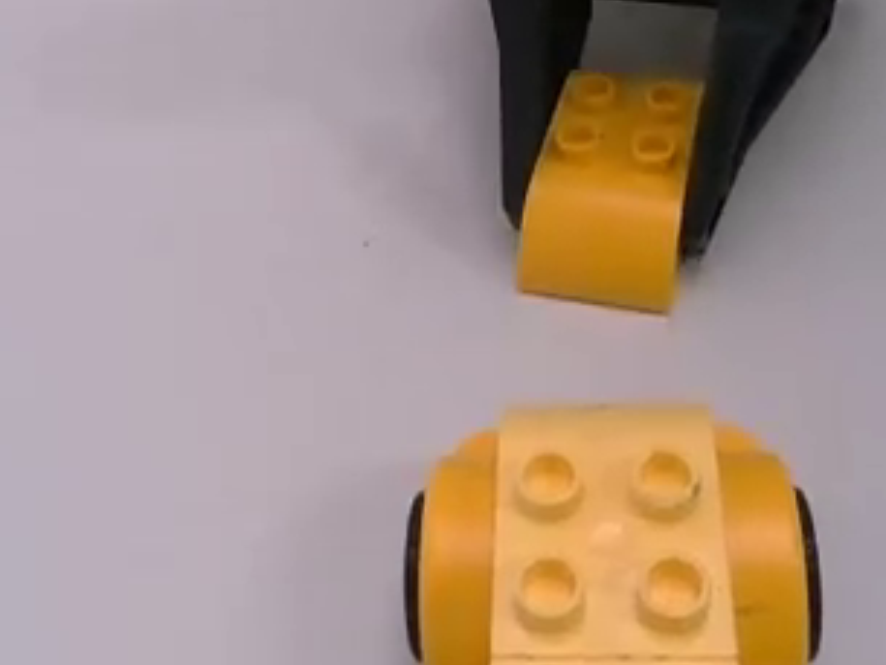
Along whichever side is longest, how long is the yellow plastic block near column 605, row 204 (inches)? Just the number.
2
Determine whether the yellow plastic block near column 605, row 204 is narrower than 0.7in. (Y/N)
N
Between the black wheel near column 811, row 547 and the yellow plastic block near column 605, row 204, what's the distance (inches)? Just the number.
3
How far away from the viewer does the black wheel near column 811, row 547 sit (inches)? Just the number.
7
